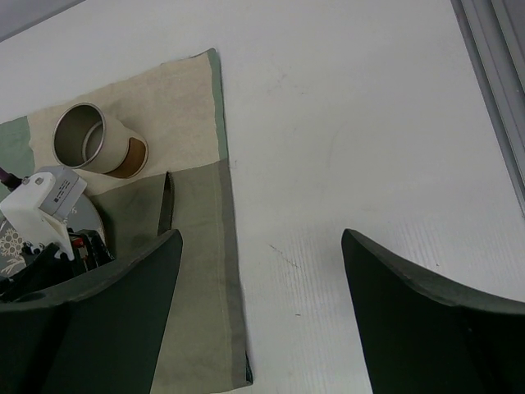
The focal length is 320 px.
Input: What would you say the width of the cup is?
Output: roughly 6.7 cm
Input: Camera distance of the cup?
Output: roughly 41.1 cm
